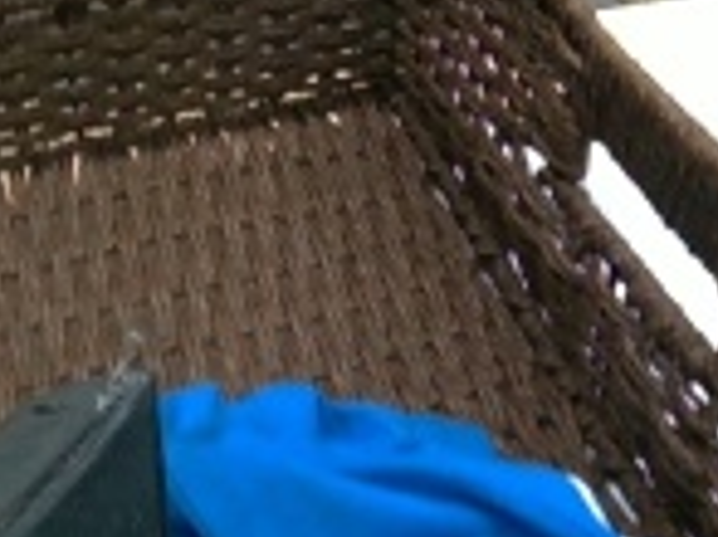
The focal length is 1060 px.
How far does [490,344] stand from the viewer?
349mm

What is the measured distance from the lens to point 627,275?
291 millimetres

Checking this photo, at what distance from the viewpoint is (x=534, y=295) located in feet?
1.155

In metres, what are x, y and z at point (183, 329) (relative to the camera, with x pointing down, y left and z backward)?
(0.021, 0.057, -0.355)

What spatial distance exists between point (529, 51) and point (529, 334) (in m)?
0.091

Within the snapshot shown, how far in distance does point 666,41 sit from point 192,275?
0.928 ft

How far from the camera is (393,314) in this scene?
36.0 centimetres

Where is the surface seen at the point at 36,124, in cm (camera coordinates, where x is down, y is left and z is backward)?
(-5.2, 11.7, -41.2)

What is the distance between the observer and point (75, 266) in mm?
379

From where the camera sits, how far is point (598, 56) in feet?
0.955

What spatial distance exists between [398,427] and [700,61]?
0.313 m

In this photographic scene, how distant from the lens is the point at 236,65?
1.400 feet

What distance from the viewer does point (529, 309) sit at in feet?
1.162

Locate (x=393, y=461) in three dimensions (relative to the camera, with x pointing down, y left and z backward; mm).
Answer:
(40, -7, -220)

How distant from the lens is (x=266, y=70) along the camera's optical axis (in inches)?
17.00
